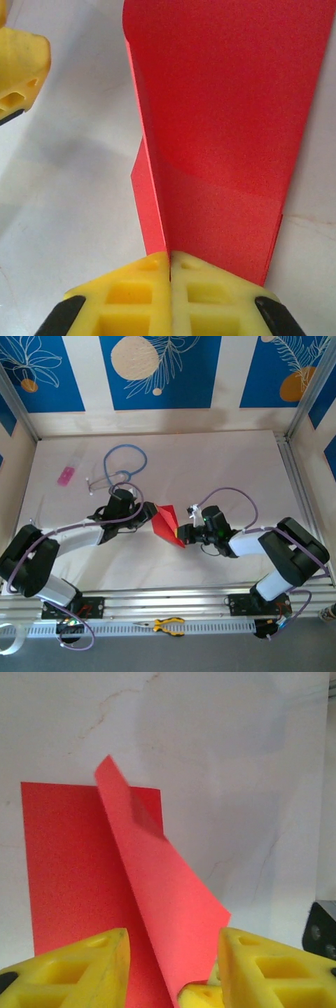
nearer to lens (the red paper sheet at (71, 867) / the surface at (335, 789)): The red paper sheet at (71, 867)
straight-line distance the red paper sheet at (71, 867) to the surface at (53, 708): 83 mm
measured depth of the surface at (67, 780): 147 mm
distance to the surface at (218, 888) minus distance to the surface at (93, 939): 187 mm
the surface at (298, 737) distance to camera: 442 mm
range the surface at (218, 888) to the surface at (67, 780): 178 mm
